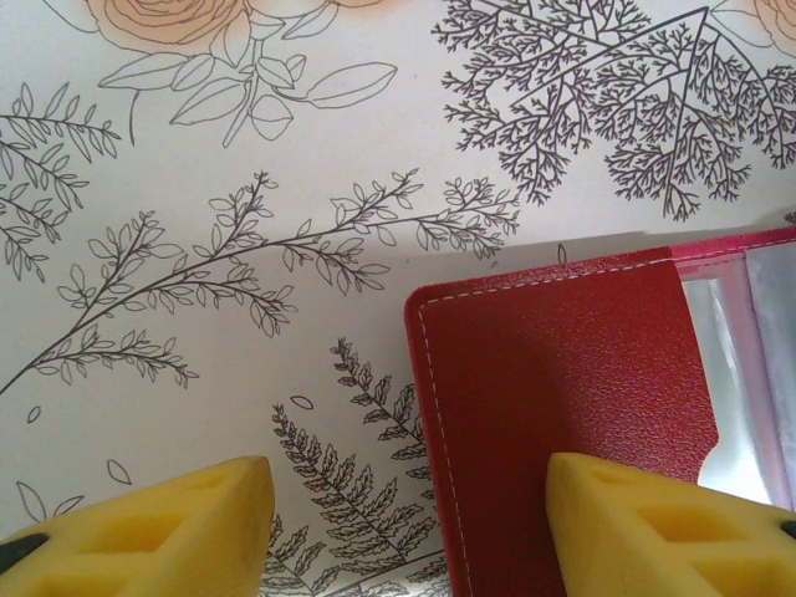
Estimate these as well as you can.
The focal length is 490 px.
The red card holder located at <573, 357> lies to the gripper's right.
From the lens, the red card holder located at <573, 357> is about 4 inches away.
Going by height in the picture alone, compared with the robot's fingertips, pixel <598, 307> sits higher.
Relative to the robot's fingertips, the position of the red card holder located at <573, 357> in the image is higher.
